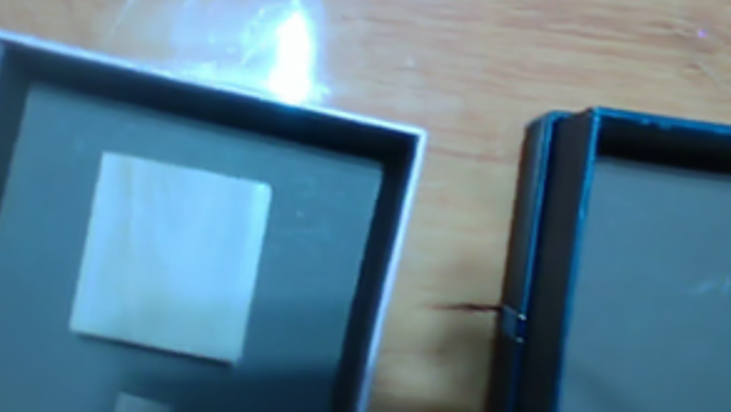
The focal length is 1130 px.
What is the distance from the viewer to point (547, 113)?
423 mm

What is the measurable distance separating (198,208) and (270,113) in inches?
1.86

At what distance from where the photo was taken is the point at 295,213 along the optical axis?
431mm

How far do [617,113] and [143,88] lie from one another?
0.158m

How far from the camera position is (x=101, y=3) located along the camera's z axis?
16.86 inches

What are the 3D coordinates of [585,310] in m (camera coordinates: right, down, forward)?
(0.083, 0.040, 0.445)

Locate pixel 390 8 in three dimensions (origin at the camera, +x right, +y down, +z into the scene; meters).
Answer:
(0.010, -0.077, 0.443)

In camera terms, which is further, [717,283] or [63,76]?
[717,283]

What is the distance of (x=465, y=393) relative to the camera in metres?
0.446

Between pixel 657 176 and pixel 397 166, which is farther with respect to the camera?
pixel 657 176

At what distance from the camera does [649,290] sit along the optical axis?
44.8 centimetres

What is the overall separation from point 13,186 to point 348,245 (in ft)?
0.425

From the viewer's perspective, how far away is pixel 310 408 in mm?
431

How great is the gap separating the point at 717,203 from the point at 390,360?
138 mm

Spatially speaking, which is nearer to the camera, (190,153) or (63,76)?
(63,76)

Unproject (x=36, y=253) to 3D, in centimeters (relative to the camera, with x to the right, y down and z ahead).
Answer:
(-12.4, 1.8, 41.7)

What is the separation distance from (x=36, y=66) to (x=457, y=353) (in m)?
0.194

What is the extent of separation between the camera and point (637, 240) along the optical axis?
447 mm

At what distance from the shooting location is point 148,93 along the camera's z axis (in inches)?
15.56

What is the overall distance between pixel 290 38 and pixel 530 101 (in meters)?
0.097

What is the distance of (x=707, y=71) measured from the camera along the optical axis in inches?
18.07
